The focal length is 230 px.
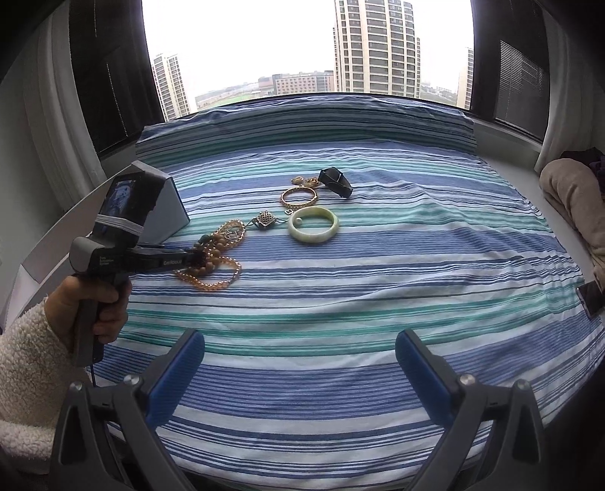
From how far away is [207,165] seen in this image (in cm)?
59.2

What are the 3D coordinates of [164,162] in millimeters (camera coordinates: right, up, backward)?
(-473, 345, -662)

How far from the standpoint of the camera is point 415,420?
6.21 inches

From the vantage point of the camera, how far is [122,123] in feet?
2.174

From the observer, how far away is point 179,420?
0.568 feet

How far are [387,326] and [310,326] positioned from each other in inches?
3.34

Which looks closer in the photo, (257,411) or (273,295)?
(257,411)

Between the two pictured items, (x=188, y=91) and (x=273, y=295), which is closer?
(x=273, y=295)

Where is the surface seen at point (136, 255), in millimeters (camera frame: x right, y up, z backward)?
(-149, 5, -176)

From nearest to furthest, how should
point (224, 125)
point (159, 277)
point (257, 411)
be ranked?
1. point (257, 411)
2. point (159, 277)
3. point (224, 125)

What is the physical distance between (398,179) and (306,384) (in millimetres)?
419

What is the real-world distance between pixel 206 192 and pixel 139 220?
323 millimetres

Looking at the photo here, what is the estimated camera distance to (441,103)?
60.7 centimetres

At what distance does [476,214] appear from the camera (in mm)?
348

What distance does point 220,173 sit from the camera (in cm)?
53.7

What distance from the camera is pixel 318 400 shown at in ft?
0.615

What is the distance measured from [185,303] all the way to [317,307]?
172 mm
